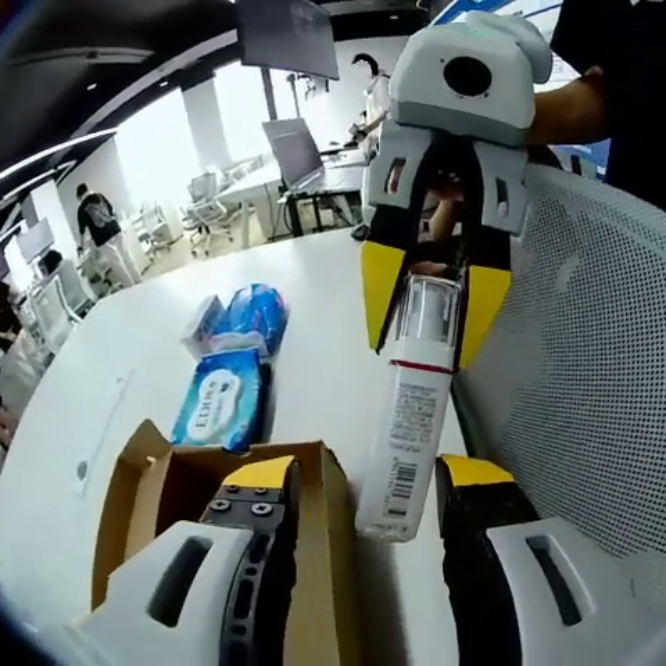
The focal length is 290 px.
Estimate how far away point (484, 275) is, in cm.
12.5
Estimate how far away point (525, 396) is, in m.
0.24
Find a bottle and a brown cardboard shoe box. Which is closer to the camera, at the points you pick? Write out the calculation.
Bottle: pixel (422, 361), depth: about 12.0 cm
Brown cardboard shoe box: pixel (163, 484), depth: about 18.3 cm
Depths: 12.0 < 18.3
Closer: bottle
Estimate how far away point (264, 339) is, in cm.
41.2
